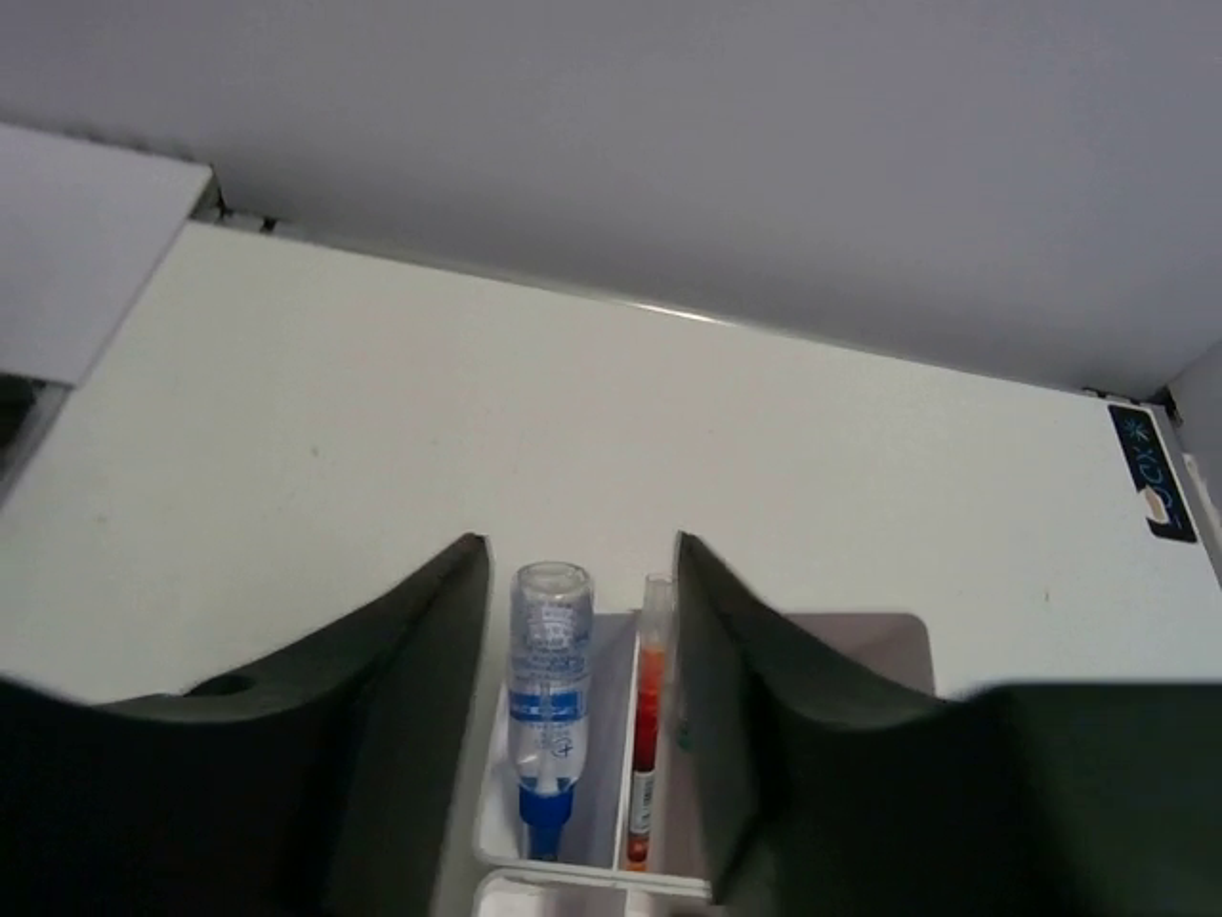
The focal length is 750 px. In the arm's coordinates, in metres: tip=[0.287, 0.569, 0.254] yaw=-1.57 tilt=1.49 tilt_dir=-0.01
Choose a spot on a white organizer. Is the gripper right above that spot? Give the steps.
White organizer: pixel (587, 883)
Where the gripper would land: (498, 780)
Gap right in the picture ≈ 0.028 m
Gap up in the picture ≈ -0.044 m
Picture right, in the arm's axes = (cos(yaw), sin(yaw)) = (cos(-1.57), sin(-1.57)) = (0.001, -1.000)
Picture up, in the arm's axes = (-sin(yaw), cos(yaw)) = (1.000, 0.001)
Move = gap right · picture right + gap up · picture up = 0.028 · (0.001, -1.000) + (-0.044) · (1.000, 0.001) = (-0.044, -0.028) m
Goal = tip + move = (0.287, 0.569) + (-0.044, -0.028) = (0.243, 0.541) m
Length of the move = √((-0.044)² + (-0.028)²) = 0.052 m
Lined up (within 0.02 m)? 0.052 ≥ 0.02, so no
